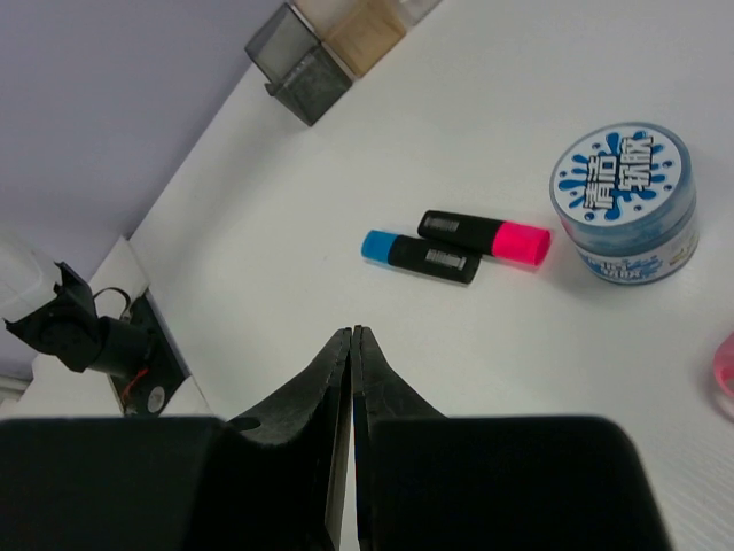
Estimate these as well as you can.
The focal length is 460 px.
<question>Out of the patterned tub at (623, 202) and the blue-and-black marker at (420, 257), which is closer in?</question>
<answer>patterned tub</answer>
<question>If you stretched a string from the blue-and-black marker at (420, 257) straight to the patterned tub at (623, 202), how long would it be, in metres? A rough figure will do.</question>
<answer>0.16</answer>
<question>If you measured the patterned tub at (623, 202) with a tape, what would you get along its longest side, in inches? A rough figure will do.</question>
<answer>3</answer>
